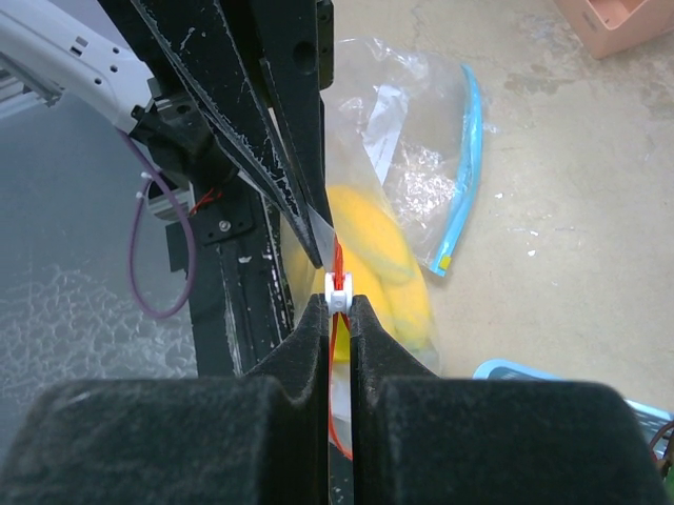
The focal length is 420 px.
[request] How far off is pixel (169, 304) from whoever took this picture?
[reply] 0.490 m.
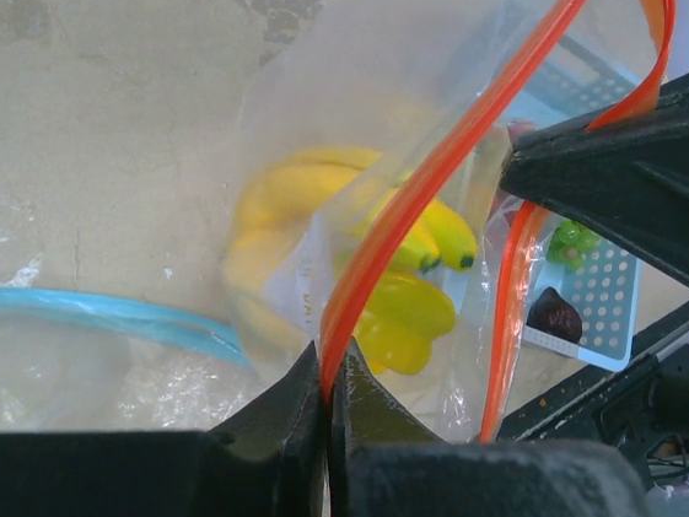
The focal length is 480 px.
[request] How far off is pixel (11, 139) from whoever took this picture?
[reply] 0.318 m.
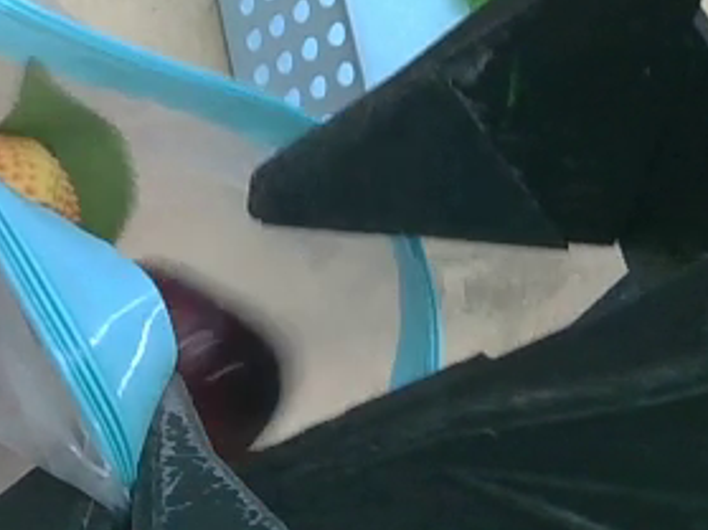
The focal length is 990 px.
[request] How far off is pixel (635, 62) from whoever took this picture?
[reply] 0.191 m.
